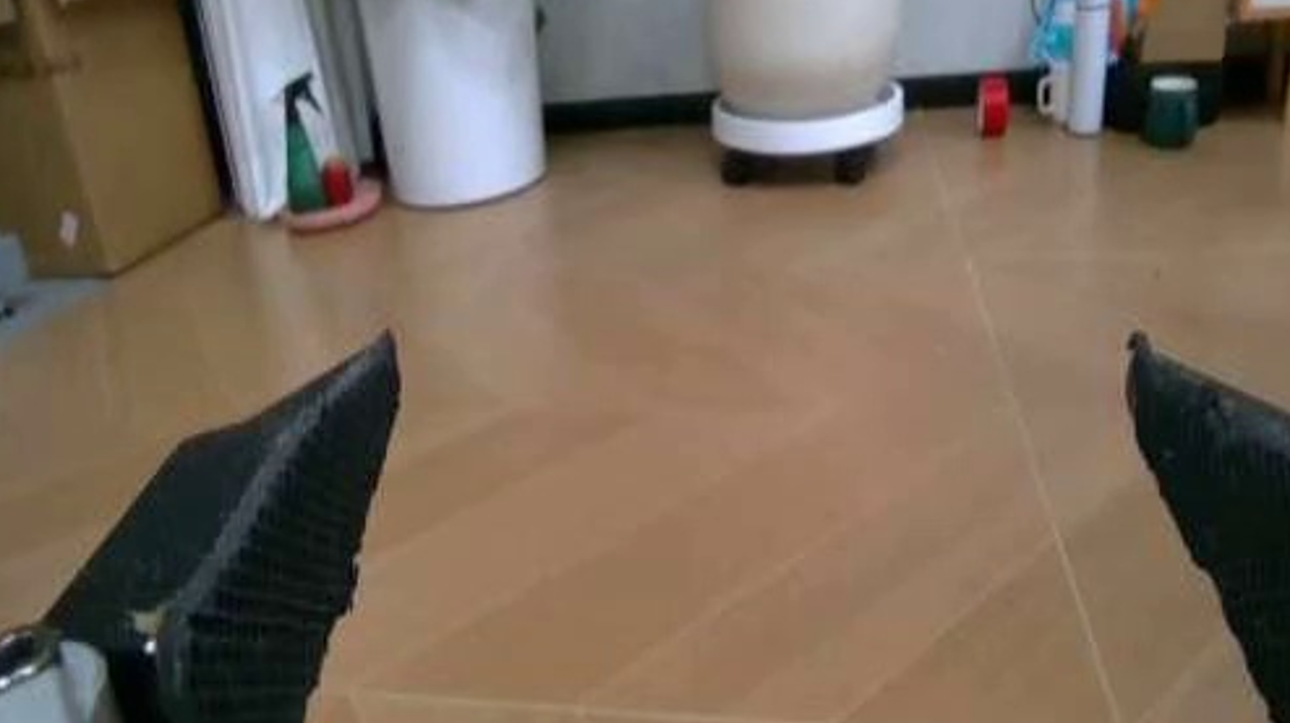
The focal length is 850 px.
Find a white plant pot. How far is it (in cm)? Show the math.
Location: (450, 35)
Edge pixels: (373, 77), (537, 59)
Size in the image = √((537 − 373)² + (77 − 59)²) = 165 px
True size ≈ 34.3 cm
Depth = focal length × true size ÷ size in the image = 850 × 34.3 ÷ 165 = 176.7 cm
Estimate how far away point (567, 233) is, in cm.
161.3
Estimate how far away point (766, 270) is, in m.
1.372
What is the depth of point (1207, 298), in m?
1.134
